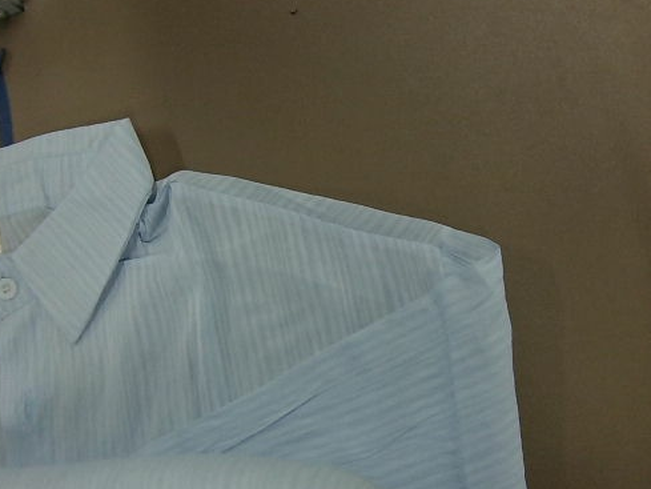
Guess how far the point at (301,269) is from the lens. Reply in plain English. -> Along the camera's viewing axis, the point at (301,269) is 30.9 centimeters out.
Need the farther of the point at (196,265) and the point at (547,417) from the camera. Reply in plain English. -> Of the point at (196,265) and the point at (547,417), the more remote from the camera is the point at (196,265).
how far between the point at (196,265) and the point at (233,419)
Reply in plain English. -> The vector from the point at (196,265) to the point at (233,419) has a length of 8.0 centimeters.
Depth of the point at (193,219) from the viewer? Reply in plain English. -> The point at (193,219) is at a depth of 32.4 centimeters.
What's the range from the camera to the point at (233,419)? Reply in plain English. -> Seen from the camera, the point at (233,419) lies at a depth of 31.0 centimeters.
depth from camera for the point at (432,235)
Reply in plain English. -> From the look of it, the point at (432,235) is 29.2 centimeters from the camera.
